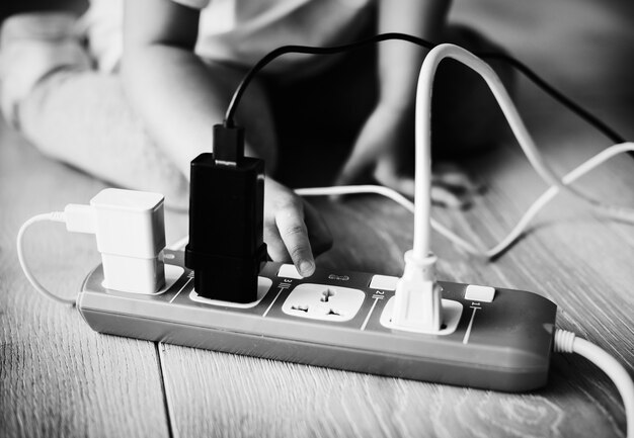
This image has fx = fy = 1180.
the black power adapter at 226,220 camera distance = 612 mm
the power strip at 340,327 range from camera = 615 mm
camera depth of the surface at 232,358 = 645 mm
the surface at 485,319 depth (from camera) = 621 mm
